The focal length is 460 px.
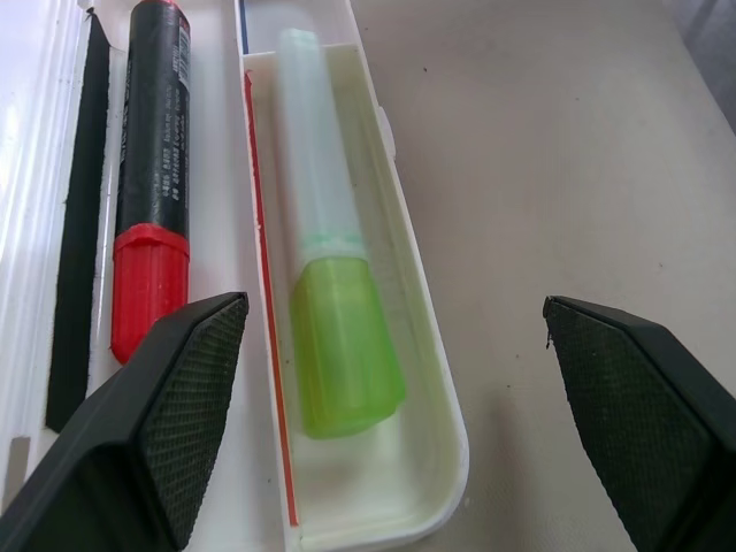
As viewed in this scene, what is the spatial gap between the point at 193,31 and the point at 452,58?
0.095 metres

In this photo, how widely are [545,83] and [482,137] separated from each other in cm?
3.8

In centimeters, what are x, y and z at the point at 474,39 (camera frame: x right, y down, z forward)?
(4.1, -9.2, 17.3)

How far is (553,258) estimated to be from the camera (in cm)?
13.2

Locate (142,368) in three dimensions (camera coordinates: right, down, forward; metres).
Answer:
(-0.032, 0.013, 0.064)

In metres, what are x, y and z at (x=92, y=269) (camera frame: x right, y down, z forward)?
(-0.071, -0.002, 0.116)

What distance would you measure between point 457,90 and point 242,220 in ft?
0.295

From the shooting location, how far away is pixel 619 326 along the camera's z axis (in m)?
0.074

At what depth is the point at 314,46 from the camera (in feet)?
0.481

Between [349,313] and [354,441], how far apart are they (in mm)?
31

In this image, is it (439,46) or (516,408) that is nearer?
(516,408)

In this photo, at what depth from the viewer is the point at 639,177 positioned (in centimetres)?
14.6

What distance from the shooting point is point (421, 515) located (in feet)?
0.334

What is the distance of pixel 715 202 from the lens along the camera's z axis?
0.142 meters

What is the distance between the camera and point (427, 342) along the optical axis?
0.113 m

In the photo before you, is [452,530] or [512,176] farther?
[512,176]

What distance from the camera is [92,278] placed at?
0.376ft

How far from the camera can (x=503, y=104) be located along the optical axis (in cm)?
15.9

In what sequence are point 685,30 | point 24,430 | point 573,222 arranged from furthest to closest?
point 685,30, point 573,222, point 24,430

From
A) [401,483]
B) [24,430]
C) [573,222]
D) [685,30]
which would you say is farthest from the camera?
[685,30]

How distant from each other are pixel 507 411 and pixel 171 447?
0.261 feet

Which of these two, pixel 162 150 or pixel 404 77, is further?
pixel 404 77

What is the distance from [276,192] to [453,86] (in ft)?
0.254
